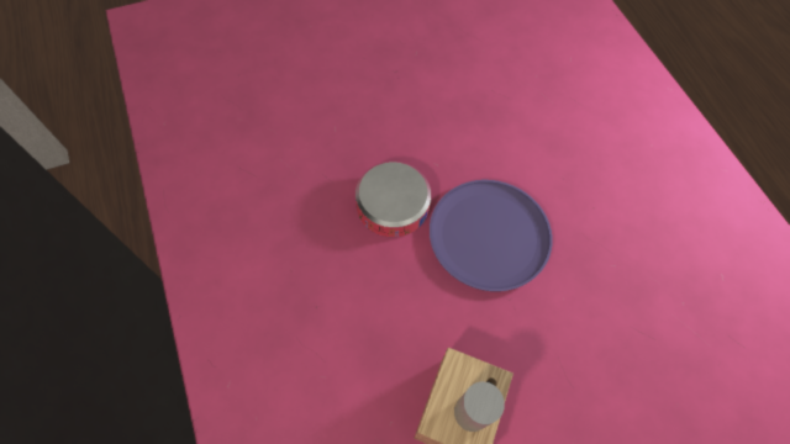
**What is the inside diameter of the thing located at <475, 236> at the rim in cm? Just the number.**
13.4

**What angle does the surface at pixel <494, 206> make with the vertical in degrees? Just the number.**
90

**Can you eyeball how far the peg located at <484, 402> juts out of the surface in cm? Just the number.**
6.2

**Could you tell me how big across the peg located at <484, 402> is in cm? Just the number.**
3.2

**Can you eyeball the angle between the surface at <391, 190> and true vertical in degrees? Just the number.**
90

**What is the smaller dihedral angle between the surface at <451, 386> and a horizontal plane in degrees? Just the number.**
0

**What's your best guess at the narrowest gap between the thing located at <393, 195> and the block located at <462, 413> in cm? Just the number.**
14.4

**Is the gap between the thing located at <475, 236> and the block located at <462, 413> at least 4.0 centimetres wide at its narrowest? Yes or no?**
Yes.

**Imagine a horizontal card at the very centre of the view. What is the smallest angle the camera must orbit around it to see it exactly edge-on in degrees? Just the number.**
64

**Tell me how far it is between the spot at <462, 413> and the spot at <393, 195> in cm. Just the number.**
25.4

